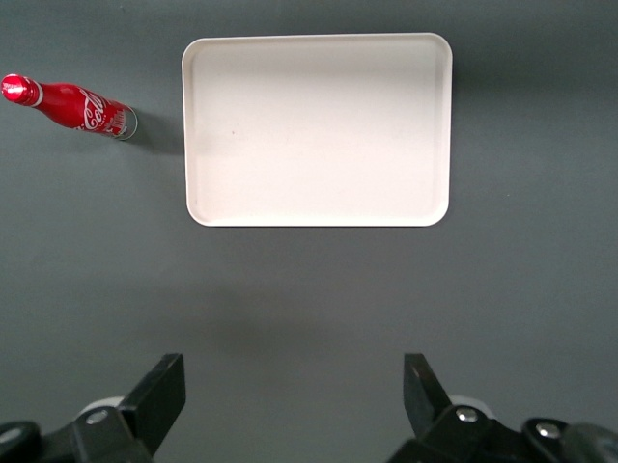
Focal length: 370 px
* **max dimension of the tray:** 383 mm
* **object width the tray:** 270 mm
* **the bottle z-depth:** 432 mm
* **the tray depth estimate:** 535 mm
